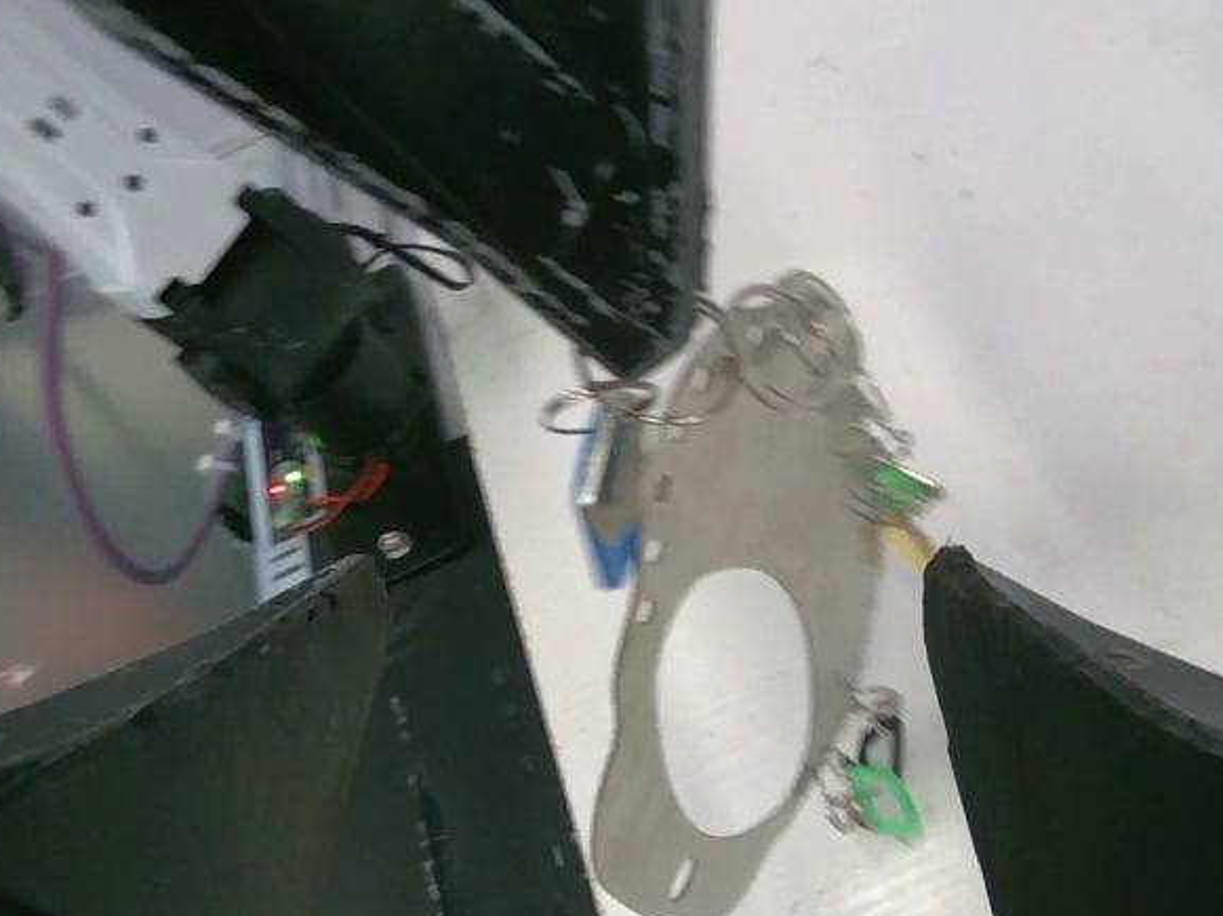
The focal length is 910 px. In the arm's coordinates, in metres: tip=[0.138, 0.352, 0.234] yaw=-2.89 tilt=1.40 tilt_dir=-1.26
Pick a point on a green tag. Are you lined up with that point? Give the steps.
Green tag: pixel (878, 786)
Spot straight below the gripper: (838, 793)
Offset right in the picture ≈ 0.015 m
Offset up in the picture ≈ 0.002 m
Picture right, in the arm's axes = (cos(yaw), sin(yaw)) = (cos(-2.89), sin(-2.89)) = (-0.969, -0.249)
Picture up, in the arm's axes = (-sin(yaw), cos(yaw)) = (0.249, -0.969)
Move = offset right × picture right + offset up × picture up = 0.015 × (-0.969, -0.249) + 0.002 × (0.249, -0.969) = (-0.014, -0.006) m
Target = tip + move = (0.138, 0.352) + (-0.014, -0.006) = (0.124, 0.346) m
Length of the move = √((-0.014)² + (-0.006)²) = 0.015 m
Lined up (within 0.02 m)? 0.015 < 0.02, so yes
